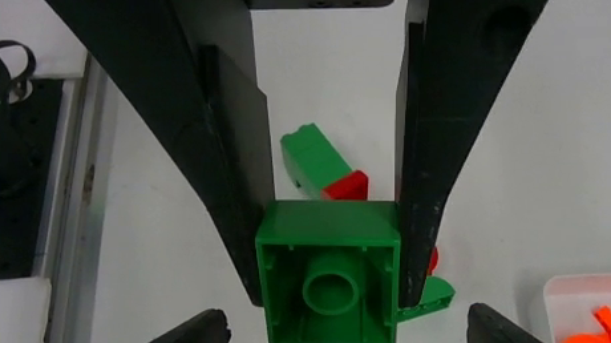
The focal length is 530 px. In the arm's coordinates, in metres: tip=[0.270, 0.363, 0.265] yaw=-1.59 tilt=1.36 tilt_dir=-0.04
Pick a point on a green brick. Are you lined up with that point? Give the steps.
Green brick: pixel (326, 253)
Going straight down, the gripper lands at: (346, 318)
Error right in the picture: about -0.006 m
Error up in the picture: about 0.007 m
Picture right, in the arm's axes = (cos(yaw), sin(yaw)) = (cos(-1.59), sin(-1.59)) = (-0.019, -1.000)
Picture up, in the arm's axes = (-sin(yaw), cos(yaw)) = (1.000, -0.019)
Move = error right * picture right + error up * picture up = -0.006 * (-0.019, -1.000) + 0.007 * (1.000, -0.019) = (0.007, 0.006) m
New position = tip + move = (0.270, 0.363) + (0.007, 0.006) = (0.277, 0.369) m
Length of the move = sqrt(0.007^2 + 0.006^2) = 0.009 m
Lined up (within 0.02 m)? 0.009 < 0.02, so yes
